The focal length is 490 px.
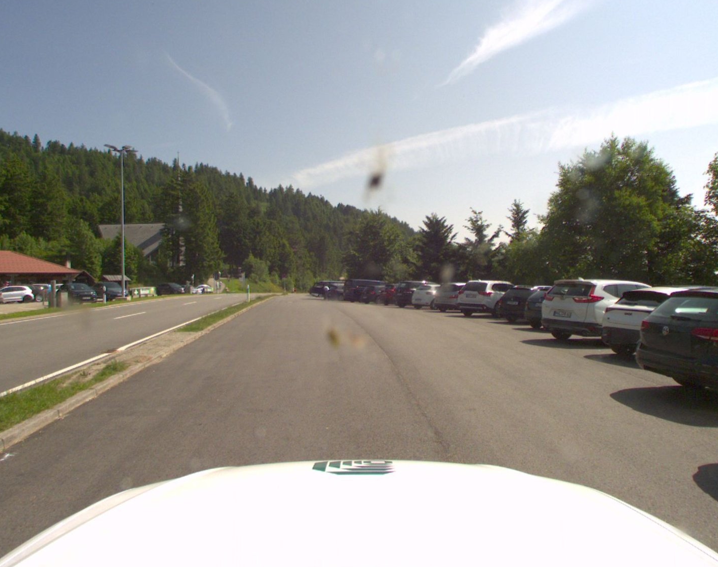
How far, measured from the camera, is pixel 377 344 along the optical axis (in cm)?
1124

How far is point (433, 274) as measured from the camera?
43477mm

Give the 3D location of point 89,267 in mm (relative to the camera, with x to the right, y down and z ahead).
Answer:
(-40461, -2397, 72317)

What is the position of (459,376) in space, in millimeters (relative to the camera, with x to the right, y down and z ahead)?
(1553, 1430, 7661)

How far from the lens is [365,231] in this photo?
1995 inches

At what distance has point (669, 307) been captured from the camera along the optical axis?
6.69 meters

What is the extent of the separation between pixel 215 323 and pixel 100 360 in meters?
7.42

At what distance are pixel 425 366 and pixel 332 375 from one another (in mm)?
1789

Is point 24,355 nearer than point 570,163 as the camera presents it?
Yes

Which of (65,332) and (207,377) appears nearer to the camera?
(207,377)

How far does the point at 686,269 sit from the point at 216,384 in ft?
83.3

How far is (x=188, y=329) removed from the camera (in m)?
13.7

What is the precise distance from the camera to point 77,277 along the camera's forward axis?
66838mm

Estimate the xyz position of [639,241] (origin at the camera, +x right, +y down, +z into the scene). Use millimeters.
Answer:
(13790, -2039, 24480)

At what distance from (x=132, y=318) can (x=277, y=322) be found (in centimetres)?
641

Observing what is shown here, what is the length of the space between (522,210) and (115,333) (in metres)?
34.5

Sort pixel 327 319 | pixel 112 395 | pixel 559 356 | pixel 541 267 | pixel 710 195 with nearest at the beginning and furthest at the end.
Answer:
1. pixel 112 395
2. pixel 559 356
3. pixel 327 319
4. pixel 710 195
5. pixel 541 267

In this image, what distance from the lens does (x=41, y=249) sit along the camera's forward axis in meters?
77.7

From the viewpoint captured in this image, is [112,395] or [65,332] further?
[65,332]

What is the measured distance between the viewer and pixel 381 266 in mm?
50370

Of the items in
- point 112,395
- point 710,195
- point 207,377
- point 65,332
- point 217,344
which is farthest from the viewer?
point 710,195

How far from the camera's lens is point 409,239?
51.4 meters

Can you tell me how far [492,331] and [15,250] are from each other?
79220 mm
